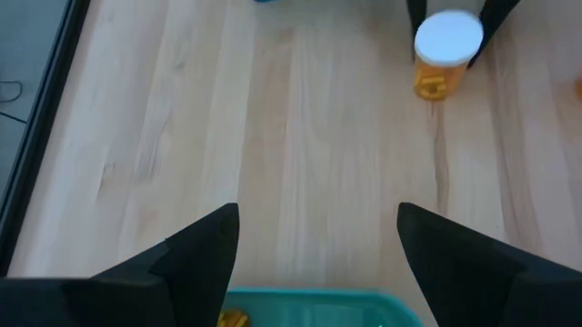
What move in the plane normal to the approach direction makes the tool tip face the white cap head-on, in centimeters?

Translate 10.5cm to the right and 7.3cm up.

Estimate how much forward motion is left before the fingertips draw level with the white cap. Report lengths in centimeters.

14.0cm from the fingertips.

